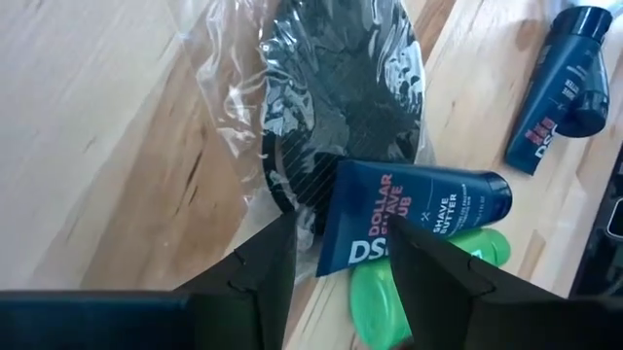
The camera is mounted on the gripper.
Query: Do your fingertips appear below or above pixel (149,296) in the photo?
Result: above
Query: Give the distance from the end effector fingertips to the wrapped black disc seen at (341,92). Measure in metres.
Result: 0.048 m
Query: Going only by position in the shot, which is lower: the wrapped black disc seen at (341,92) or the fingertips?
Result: the fingertips
